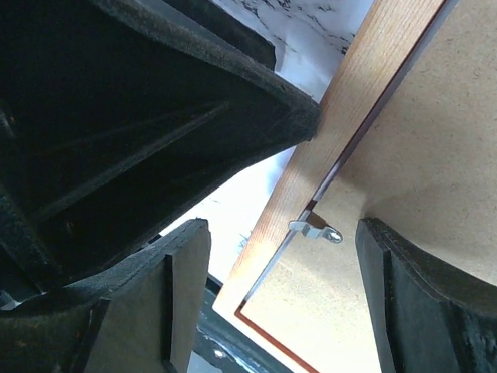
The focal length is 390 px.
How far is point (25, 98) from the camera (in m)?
0.068
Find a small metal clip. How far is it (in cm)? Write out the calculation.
Position in the image: (316, 228)
Opposite edges: (297, 219), (342, 238)
Apparent span = √((342 − 297)² + (238 − 219)²) = 49 px
Actual span ≈ 2.1 cm
Depth = focal length × actual span ÷ apparent span = 390 × 2.1 ÷ 49 = 16.7 cm
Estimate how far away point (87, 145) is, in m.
0.080
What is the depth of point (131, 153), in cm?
8.1
